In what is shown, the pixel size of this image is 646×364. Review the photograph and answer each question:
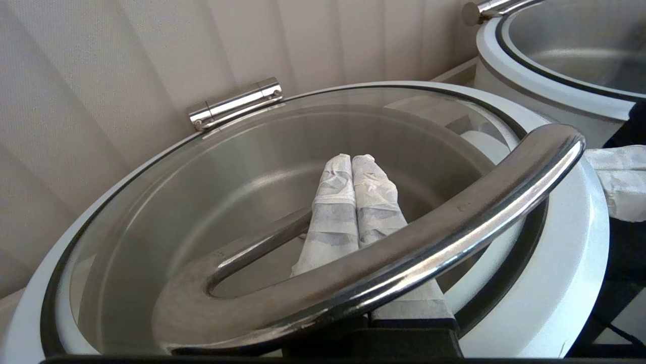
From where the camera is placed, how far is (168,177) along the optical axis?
1.015ft

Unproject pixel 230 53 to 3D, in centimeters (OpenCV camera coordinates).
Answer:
(-11.5, -16.2, 39.5)

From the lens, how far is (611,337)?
28.5 centimetres

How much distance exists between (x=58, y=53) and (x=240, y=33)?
0.605ft

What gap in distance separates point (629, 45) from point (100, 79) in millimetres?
706

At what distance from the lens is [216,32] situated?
37.6 centimetres

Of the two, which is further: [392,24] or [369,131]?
[392,24]

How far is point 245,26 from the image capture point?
0.388 metres

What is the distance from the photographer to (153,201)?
29.4 centimetres

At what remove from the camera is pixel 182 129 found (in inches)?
16.11

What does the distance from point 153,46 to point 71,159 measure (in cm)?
15.7

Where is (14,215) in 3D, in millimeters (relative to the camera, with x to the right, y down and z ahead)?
(-349, 32, 361)

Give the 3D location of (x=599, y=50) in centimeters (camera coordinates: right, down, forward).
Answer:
(42.2, -21.1, 50.0)

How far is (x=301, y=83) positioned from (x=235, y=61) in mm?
98

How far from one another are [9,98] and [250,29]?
253 mm

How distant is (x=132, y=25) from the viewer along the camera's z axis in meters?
0.332

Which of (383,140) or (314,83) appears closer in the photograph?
(383,140)

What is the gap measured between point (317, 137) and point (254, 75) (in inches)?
5.28

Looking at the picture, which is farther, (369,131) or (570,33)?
(570,33)

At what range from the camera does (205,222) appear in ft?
1.145

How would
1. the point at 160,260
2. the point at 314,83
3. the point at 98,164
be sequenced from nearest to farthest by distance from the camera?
the point at 160,260
the point at 98,164
the point at 314,83

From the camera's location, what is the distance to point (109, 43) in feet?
1.083

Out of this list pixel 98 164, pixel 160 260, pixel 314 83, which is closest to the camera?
pixel 160 260
